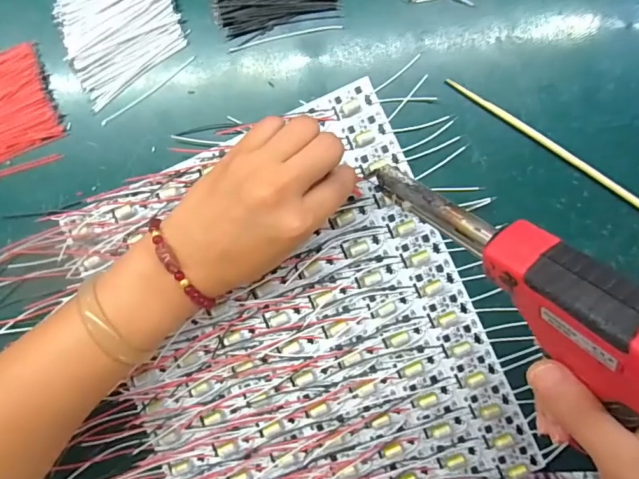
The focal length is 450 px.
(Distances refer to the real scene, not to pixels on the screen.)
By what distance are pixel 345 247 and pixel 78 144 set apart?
0.21m

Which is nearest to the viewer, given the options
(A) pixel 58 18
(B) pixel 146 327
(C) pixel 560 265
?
(C) pixel 560 265

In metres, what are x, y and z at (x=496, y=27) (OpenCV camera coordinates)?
(0.120, -0.146, 0.305)

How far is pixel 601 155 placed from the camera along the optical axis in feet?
1.03

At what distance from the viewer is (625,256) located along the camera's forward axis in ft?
1.04

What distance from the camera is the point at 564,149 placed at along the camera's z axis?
12.26 inches

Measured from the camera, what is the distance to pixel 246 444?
1.054ft

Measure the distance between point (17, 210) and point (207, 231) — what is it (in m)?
0.18

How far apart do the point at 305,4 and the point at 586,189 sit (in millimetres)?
229

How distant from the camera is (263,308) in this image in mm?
317

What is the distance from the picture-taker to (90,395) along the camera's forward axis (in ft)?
0.85

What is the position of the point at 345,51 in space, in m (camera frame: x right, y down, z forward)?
(0.018, -0.132, 0.307)

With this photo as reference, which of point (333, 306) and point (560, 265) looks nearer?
point (560, 265)

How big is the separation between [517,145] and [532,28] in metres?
0.08

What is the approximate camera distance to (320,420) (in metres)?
0.32

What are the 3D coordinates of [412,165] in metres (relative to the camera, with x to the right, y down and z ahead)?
(0.063, -0.052, 0.312)

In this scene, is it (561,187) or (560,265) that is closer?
(560,265)

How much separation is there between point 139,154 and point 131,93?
0.04m

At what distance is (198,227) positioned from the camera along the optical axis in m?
0.25

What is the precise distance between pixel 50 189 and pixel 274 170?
7.44 inches

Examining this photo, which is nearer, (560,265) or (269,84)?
(560,265)

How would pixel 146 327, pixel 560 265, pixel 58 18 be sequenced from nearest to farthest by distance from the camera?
pixel 560 265 < pixel 146 327 < pixel 58 18

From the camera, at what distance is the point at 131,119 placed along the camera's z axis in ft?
1.02
